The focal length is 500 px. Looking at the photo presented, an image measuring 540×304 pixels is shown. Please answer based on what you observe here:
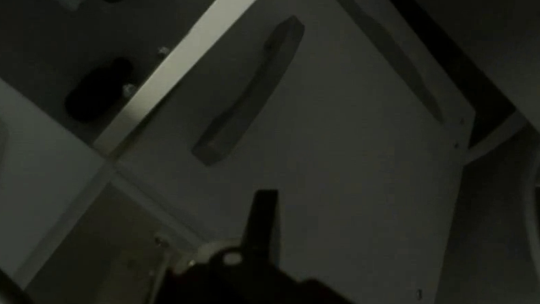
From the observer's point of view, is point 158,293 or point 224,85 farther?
point 224,85

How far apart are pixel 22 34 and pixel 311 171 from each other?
0.350 m

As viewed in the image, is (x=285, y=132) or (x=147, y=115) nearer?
(x=147, y=115)

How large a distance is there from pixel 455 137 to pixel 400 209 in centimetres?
11.7

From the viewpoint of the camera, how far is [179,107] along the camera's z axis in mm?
286

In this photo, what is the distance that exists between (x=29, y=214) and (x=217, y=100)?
118 mm

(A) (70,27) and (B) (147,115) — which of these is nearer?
(B) (147,115)

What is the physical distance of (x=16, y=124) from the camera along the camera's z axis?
234 millimetres

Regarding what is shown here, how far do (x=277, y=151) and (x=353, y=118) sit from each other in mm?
81

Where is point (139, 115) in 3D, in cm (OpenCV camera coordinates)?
(-5.8, -1.7, 23.5)

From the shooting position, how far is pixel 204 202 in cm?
27.8

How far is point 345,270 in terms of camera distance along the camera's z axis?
0.328 meters

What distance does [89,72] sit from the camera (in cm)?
52.4

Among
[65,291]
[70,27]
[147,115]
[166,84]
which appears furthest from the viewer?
[70,27]

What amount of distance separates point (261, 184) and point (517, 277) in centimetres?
18.4

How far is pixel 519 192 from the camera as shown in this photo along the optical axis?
0.343 m

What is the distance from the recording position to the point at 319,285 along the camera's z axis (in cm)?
9.5

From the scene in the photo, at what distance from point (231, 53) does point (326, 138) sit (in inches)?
3.37

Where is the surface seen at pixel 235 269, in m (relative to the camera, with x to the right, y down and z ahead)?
(-0.007, 0.026, 0.111)

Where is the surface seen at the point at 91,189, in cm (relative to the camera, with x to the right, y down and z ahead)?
(-8.6, 1.8, 25.5)

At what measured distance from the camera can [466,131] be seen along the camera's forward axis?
46.9 cm

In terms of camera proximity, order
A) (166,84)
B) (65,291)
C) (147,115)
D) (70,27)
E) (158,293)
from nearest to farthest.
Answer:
(158,293), (166,84), (147,115), (65,291), (70,27)

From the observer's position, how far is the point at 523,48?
0.269 m
